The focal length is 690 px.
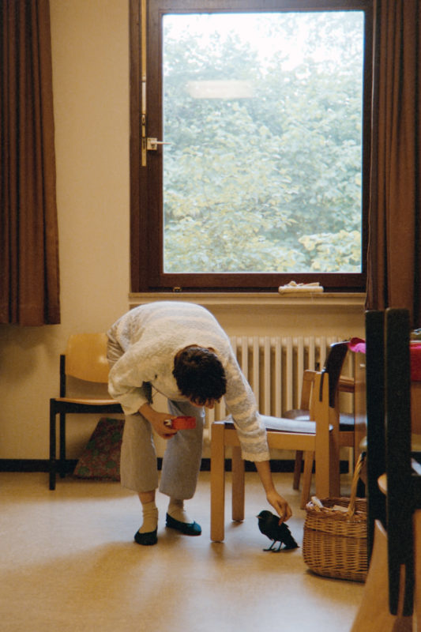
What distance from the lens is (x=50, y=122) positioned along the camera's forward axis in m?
3.46

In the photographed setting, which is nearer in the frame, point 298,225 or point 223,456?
point 223,456

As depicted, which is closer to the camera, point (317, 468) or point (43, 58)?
point (317, 468)

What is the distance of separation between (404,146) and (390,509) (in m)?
2.53

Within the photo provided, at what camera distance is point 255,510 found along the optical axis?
112 inches

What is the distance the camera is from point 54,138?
3.60 meters

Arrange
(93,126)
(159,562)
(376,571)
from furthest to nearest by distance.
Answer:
(93,126), (159,562), (376,571)

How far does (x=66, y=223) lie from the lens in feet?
11.9

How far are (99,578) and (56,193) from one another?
2.12 metres

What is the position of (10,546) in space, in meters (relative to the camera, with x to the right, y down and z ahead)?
(-0.69, 0.80, 2.40)

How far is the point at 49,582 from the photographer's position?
2.06 m

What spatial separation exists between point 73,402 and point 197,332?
4.05 feet

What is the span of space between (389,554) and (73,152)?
2947 mm

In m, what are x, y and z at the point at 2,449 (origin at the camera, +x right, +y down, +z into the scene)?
(-1.09, 0.70, 3.65)

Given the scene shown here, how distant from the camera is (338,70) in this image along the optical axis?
3549 mm

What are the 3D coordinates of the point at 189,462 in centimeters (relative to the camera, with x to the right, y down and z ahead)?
(-8, 53, 250)

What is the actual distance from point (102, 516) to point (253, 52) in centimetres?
239

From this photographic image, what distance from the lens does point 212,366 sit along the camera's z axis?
2023 millimetres

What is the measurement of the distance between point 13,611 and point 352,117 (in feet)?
9.09

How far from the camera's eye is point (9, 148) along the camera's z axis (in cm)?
344

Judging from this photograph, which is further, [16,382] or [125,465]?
[16,382]

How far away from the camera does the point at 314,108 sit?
3.56 m

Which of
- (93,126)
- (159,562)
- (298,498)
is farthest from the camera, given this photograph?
(93,126)
